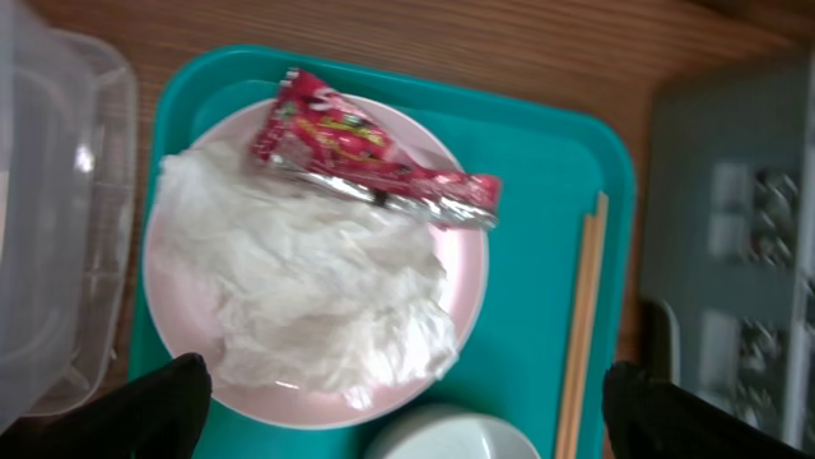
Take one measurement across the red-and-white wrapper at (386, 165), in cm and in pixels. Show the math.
Actual size ~ 13.2 cm
Endpoints: (271, 111), (495, 217)
Apparent size = sqrt((495 - 271)**2 + (217 - 111)**2) = 248 px
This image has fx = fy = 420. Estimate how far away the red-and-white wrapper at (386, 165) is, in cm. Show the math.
Distance = focal length * actual size / apparent size = 420 * 13.2 / 248 = 22.4 cm
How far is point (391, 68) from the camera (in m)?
0.257
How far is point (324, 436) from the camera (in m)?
0.256
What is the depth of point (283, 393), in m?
0.243
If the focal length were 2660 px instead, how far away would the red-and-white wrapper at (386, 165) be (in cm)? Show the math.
Distance = focal length * actual size / apparent size = 2660 * 13.2 / 248 = 141.6 cm
